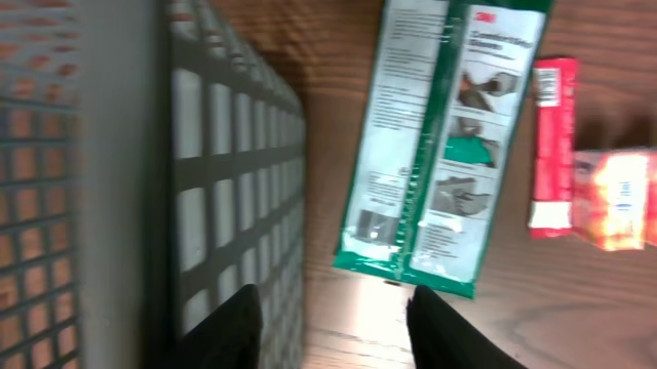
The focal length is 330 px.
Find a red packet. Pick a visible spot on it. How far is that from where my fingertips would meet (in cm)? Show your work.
Where the fingertips would meet: pixel (327, 302), depth ≈ 9.5 cm
Red packet: pixel (555, 71), depth ≈ 28.0 cm
Ahead = object depth - fingertip depth = 28.0 - 9.5 = 18.5 cm
Right of the fingertips ≈ 19.2 cm
Down from the fingertips ≈ -13.1 cm
Total distance = sqrt(ahead^2 + right^2 + down^2) = sqrt(18.5^2 + 19.2^2 + (-13.1)^2) = 29.7 cm
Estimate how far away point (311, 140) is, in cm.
33.6
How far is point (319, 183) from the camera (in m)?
0.340
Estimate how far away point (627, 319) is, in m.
0.303
